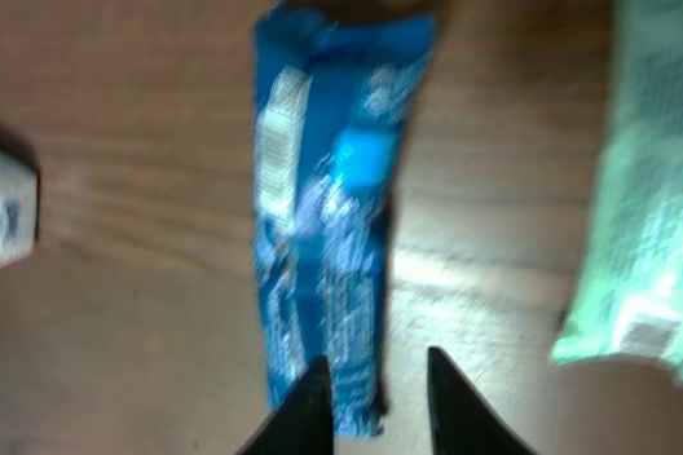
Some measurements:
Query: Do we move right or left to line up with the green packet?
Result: Right
